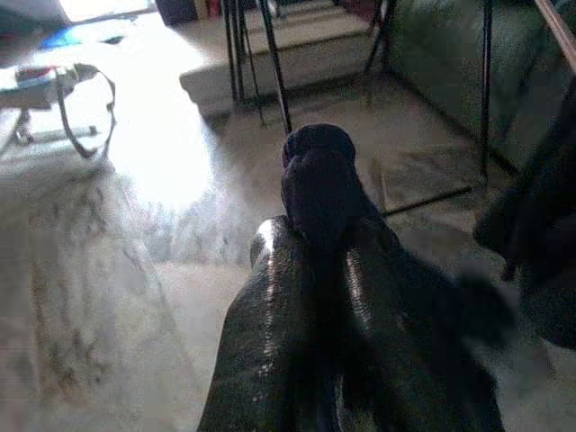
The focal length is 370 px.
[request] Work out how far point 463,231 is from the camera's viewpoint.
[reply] 961 mm
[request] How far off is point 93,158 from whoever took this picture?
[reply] 1318 mm
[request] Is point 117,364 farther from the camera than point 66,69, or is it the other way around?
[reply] Point 66,69
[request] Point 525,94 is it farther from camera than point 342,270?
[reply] Yes
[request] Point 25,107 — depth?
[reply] 1141 mm
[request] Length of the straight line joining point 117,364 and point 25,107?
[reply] 878 mm
